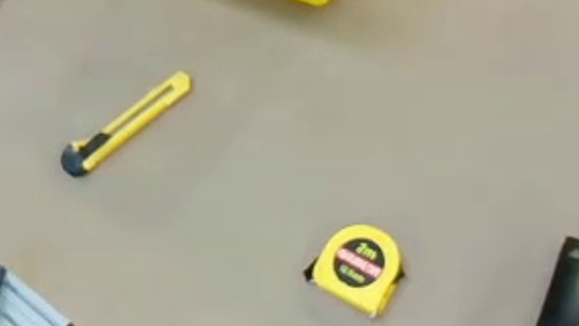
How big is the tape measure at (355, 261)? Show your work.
Actual span ~ 6.0 cm
Endpoints: (326, 245), (395, 284)
Span in pixels = sqrt((395 - 326)**2 + (284 - 245)**2) = 79 px
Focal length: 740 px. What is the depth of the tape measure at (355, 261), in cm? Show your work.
Distance = focal length * actual span / span in pixels = 740 * 6.0 / 79 = 56.2 cm
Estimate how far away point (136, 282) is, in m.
0.616
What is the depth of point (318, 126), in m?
0.614
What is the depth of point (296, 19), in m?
0.663
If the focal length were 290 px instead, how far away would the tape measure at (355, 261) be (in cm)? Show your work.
Distance = focal length * actual span / span in pixels = 290 * 6.0 / 79 = 22.0 cm
